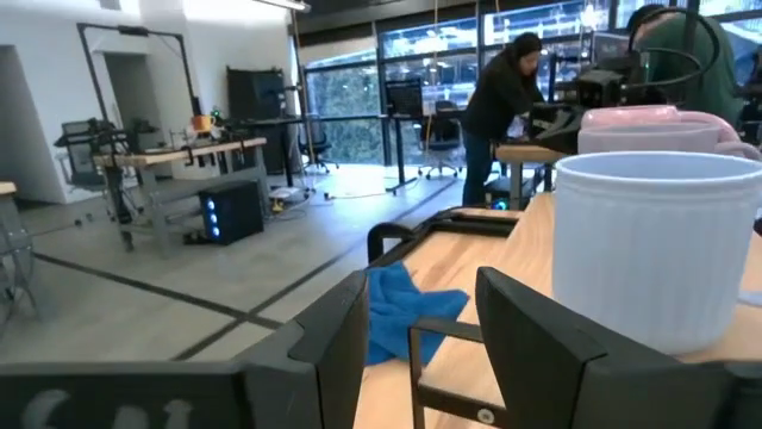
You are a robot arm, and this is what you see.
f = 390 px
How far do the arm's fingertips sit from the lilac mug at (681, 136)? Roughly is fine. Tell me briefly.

My estimate: 360 mm.

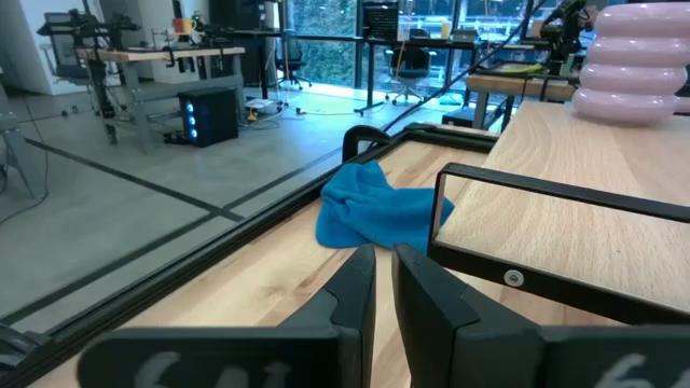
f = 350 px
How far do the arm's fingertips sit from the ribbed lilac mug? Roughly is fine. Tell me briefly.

My estimate: 364 mm.

